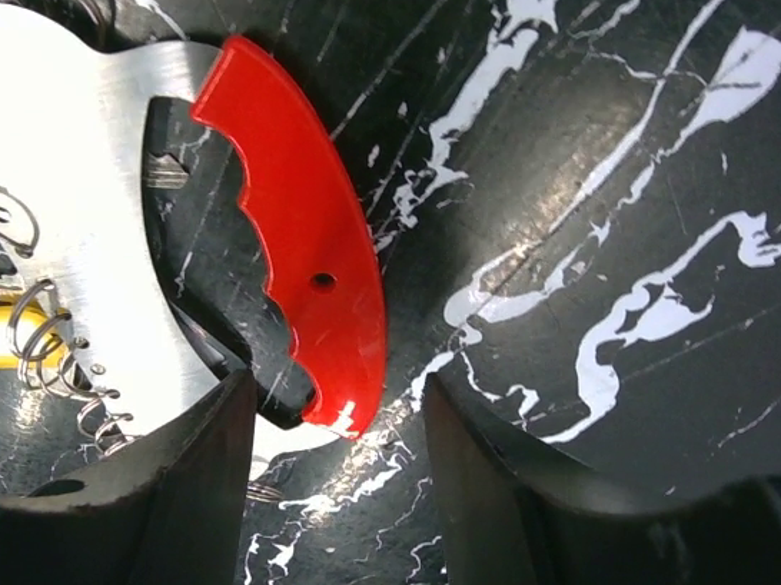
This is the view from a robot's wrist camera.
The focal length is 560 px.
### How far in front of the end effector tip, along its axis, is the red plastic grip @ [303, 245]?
Still 1.9 cm.

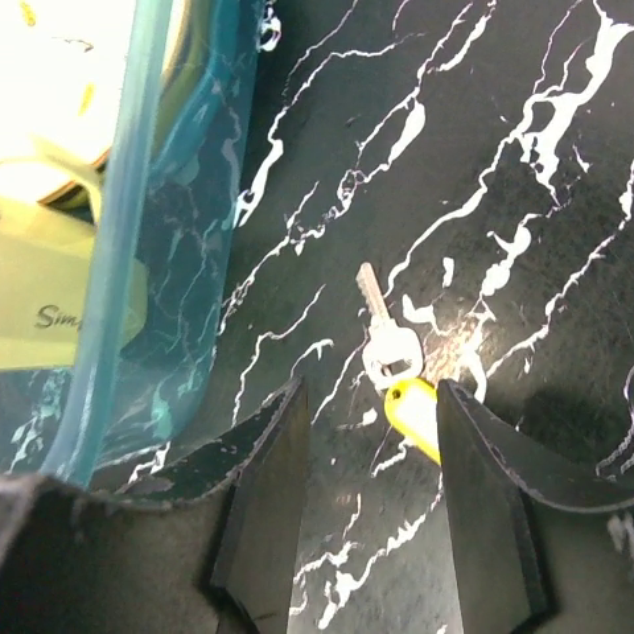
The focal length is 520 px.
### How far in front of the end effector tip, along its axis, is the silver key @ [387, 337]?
Still 5.3 cm.

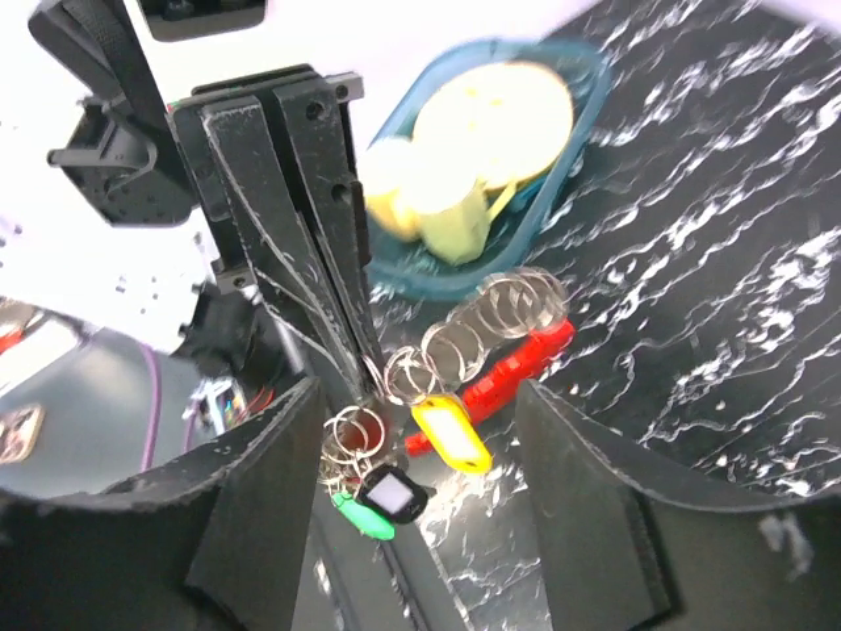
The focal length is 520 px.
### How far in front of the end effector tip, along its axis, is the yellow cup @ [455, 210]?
Still 33.7 cm.

